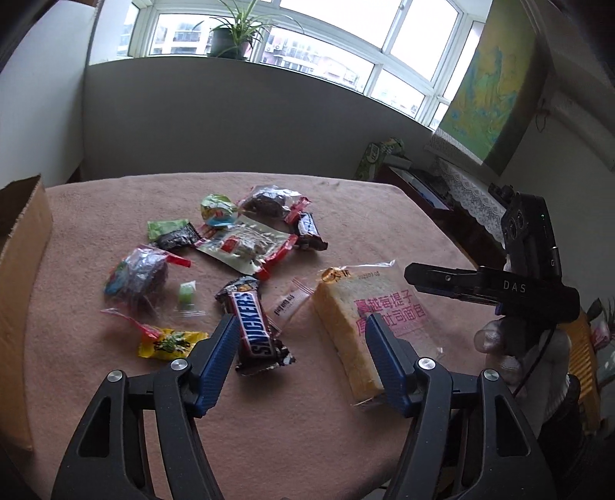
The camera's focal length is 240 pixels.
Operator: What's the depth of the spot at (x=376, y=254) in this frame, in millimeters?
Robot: 305 millimeters
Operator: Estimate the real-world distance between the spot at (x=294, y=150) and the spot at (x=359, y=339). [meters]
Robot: 0.816 meters
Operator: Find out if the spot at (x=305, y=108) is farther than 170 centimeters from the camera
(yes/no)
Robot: no
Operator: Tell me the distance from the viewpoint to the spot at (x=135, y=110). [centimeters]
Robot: 47.4 centimeters
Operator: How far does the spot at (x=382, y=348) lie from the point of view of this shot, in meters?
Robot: 0.088 meters
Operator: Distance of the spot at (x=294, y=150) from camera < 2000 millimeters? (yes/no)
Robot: yes
